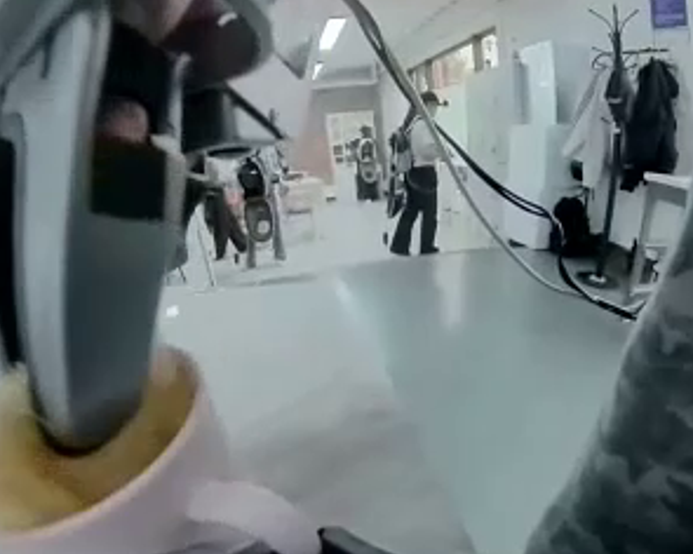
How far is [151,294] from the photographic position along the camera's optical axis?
9.1cm

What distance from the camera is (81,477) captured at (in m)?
0.077

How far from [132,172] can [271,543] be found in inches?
3.80

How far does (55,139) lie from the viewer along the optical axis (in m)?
0.070

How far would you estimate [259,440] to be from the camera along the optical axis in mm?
188

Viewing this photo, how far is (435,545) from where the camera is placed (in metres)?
0.122

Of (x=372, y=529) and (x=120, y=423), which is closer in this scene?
(x=120, y=423)

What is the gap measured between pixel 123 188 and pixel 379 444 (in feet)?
0.557

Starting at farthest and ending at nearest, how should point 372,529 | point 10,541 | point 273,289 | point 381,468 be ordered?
1. point 273,289
2. point 381,468
3. point 372,529
4. point 10,541

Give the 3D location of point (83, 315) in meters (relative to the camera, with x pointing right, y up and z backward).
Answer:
(-0.065, -0.007, -0.075)

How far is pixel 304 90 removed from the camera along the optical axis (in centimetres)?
15.2

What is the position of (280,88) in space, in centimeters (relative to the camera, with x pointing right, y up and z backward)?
(-2.5, 7.8, -14.1)

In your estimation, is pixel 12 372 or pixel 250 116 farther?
pixel 250 116

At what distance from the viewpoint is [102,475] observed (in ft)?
0.267

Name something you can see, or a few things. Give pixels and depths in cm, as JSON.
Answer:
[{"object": "cup", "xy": [99, 477], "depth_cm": 8.1}]

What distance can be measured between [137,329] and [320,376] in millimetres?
172

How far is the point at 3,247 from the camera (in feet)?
0.313

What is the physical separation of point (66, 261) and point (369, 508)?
154 mm
